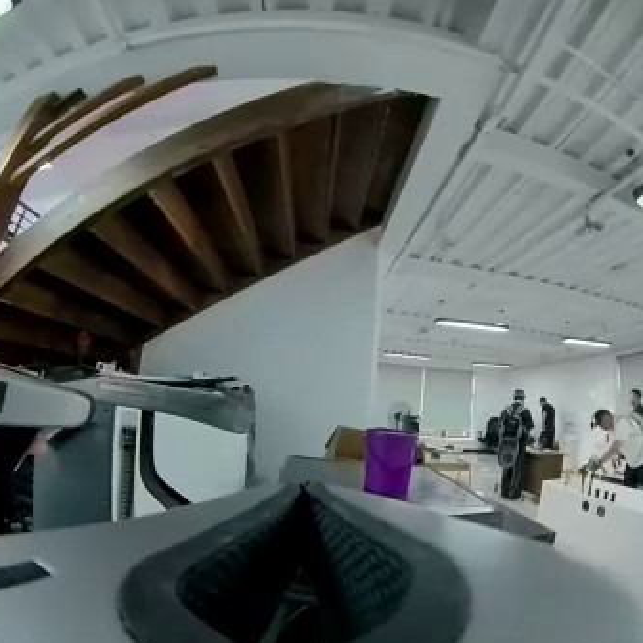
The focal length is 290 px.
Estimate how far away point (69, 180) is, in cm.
97.5
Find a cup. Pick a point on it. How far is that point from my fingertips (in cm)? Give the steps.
Where the fingertips would meet: at (297, 478), depth ≈ 10.7 cm
Cup: at (389, 460), depth ≈ 78.5 cm
Forward = object depth − fingertip depth = 78.5 − 10.7 = 67.8 cm
Right of the fingertips ≈ 22.1 cm
Down from the fingertips ≈ 28.6 cm
Distance = √(forward² + right² + down²) = √(67.8² + 22.1² + 28.6²) = 76.8 cm
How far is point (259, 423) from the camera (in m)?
2.03
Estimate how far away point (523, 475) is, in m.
3.63
